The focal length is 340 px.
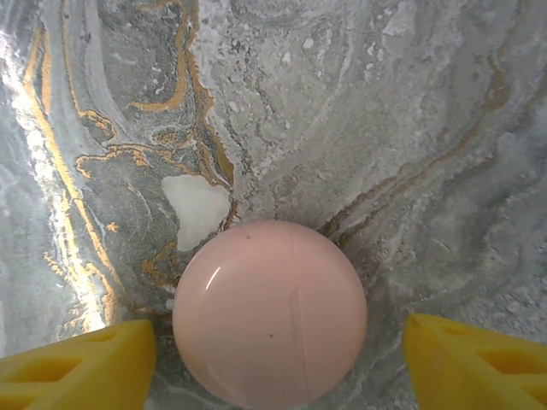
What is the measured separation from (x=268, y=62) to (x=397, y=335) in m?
0.09

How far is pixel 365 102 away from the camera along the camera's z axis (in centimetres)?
9.0

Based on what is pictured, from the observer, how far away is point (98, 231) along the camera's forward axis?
92mm

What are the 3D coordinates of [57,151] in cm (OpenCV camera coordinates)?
(-5.8, -1.4, 8.8)

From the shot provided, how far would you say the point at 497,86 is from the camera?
91mm

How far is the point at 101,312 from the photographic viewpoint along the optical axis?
0.10 metres

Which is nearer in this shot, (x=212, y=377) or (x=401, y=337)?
(x=212, y=377)

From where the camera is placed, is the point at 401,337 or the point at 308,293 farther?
the point at 401,337

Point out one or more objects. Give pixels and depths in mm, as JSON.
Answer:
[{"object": "closed round pink charging case", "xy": [269, 312], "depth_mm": 76}]

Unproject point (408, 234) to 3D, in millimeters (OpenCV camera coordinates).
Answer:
(39, 9, 97)

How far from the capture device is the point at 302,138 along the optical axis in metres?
0.09

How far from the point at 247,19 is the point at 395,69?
41 mm

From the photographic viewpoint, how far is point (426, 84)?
9.0cm

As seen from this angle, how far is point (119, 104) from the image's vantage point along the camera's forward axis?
0.09m

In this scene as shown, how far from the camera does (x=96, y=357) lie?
6.9 cm

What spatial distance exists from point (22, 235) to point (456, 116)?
0.408 feet

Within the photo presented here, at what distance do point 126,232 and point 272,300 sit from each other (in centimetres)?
4.6
